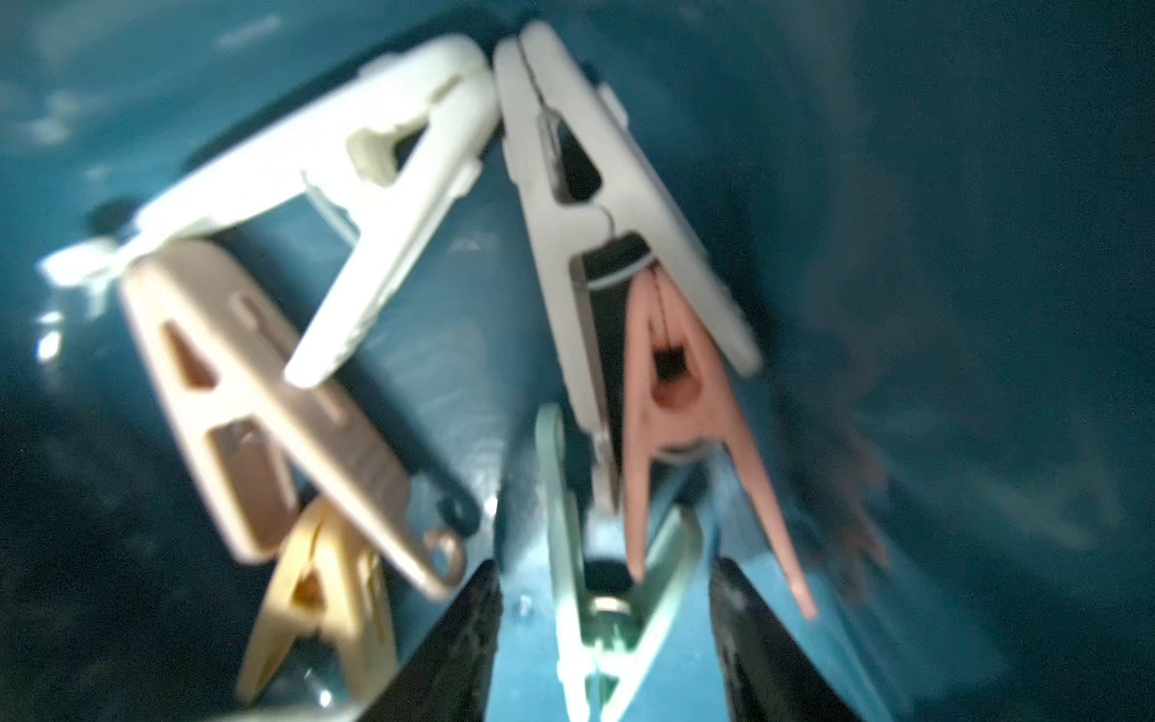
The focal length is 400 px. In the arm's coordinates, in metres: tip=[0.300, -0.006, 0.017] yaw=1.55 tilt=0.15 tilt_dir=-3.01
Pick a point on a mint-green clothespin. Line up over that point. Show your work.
Mint-green clothespin: pixel (555, 501)
Where the gripper would land: (598, 577)
Offset right in the image ≈ -0.009 m
Offset up in the image ≈ 0.026 m
Image right, in the arm's axes = (cos(yaw), sin(yaw)) = (cos(1.55), sin(1.55)) = (0.021, 1.000)
Image up, in the arm's axes = (-sin(yaw), cos(yaw)) = (-1.000, 0.021)
Move = offset right × image right + offset up × image up = -0.009 × (0.021, 1.000) + 0.026 × (-1.000, 0.021) = (-0.026, -0.008) m
New position = tip + move = (0.300, -0.006) + (-0.026, -0.008) = (0.274, -0.014) m
Distance to move = √((-0.026)² + (-0.008)²) = 0.027 m
Lined up before the move (within 0.02 m)? 0.027 ≥ 0.02, so no
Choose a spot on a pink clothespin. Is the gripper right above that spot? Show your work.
Pink clothespin: pixel (674, 401)
Where the gripper would land: (598, 577)
Offset right in the image ≈ 0.013 m
Offset up in the image ≈ 0.047 m
Image right, in the arm's axes = (cos(yaw), sin(yaw)) = (cos(1.55), sin(1.55)) = (0.021, 1.000)
Image up, in the arm's axes = (-sin(yaw), cos(yaw)) = (-1.000, 0.021)
Move = offset right × image right + offset up × image up = 0.013 × (0.021, 1.000) + 0.047 × (-1.000, 0.021) = (-0.047, 0.014) m
New position = tip + move = (0.300, -0.006) + (-0.047, 0.014) = (0.253, 0.008) m
Distance to move = √((-0.047)² + 0.014²) = 0.049 m
Lined up (within 0.02 m)? 0.049 ≥ 0.02, so no
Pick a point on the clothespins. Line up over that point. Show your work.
Clothespins: pixel (313, 406)
Where the gripper would land: (598, 577)
Offset right in the image ≈ -0.054 m
Offset up in the image ≈ 0.045 m
Image right, in the arm's axes = (cos(yaw), sin(yaw)) = (cos(1.55), sin(1.55)) = (0.021, 1.000)
Image up, in the arm's axes = (-sin(yaw), cos(yaw)) = (-1.000, 0.021)
Move = offset right × image right + offset up × image up = -0.054 × (0.021, 1.000) + 0.045 × (-1.000, 0.021) = (-0.046, -0.053) m
New position = tip + move = (0.300, -0.006) + (-0.046, -0.053) = (0.254, -0.059) m
Distance to move = √((-0.046)² + (-0.053)²) = 0.070 m
Lined up before the move (within 0.02 m)? 0.070 ≥ 0.02, so no
